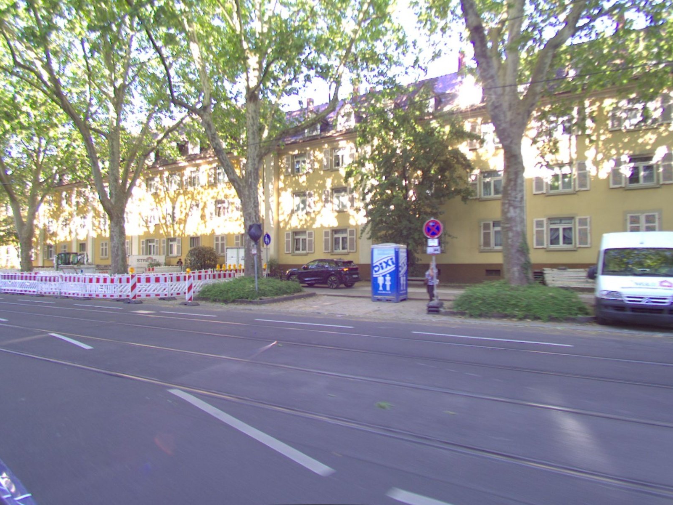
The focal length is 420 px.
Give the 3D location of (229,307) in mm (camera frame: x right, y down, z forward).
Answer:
(-4116, 2041, 15898)

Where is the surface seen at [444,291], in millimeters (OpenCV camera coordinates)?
(5081, 1793, 19929)

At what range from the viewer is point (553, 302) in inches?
444

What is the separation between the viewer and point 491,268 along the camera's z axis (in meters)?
24.6

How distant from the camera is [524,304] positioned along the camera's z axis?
11632mm

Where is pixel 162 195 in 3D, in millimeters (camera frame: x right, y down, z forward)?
(-16140, -5090, 38367)

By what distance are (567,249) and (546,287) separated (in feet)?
38.7

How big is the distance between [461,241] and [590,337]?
17068mm

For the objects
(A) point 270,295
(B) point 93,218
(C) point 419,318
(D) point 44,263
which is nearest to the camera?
(C) point 419,318

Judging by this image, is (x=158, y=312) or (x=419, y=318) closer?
(x=419, y=318)

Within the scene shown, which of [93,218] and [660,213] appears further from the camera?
[93,218]

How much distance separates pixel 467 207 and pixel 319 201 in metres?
10.5

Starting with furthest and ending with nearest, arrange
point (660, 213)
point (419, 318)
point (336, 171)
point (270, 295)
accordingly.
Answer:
1. point (336, 171)
2. point (660, 213)
3. point (270, 295)
4. point (419, 318)

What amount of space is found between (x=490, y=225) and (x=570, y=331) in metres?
15.7

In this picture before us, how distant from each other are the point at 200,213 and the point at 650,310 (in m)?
32.5

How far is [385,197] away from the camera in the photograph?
980 inches

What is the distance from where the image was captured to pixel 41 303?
1690 cm

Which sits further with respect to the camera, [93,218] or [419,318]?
[93,218]

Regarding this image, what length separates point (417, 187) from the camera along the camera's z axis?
25816mm

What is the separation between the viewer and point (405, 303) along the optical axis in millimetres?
16227

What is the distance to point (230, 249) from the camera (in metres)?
29.7

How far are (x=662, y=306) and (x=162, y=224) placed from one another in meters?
37.1

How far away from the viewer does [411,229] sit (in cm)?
2177
